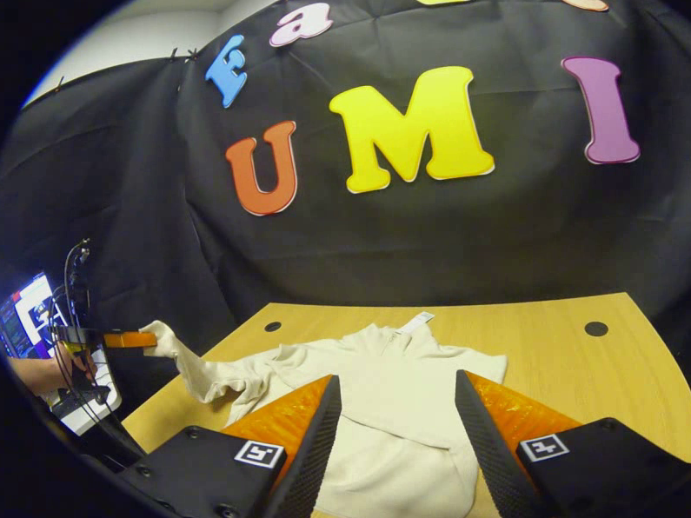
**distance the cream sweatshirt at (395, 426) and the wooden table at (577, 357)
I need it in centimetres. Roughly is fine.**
36

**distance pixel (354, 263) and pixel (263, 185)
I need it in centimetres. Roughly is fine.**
39

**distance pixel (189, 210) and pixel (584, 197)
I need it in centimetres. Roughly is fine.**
130

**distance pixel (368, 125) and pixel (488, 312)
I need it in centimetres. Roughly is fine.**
60

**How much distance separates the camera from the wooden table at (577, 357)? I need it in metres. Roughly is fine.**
0.35

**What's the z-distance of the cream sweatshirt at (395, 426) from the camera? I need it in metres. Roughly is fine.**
0.34

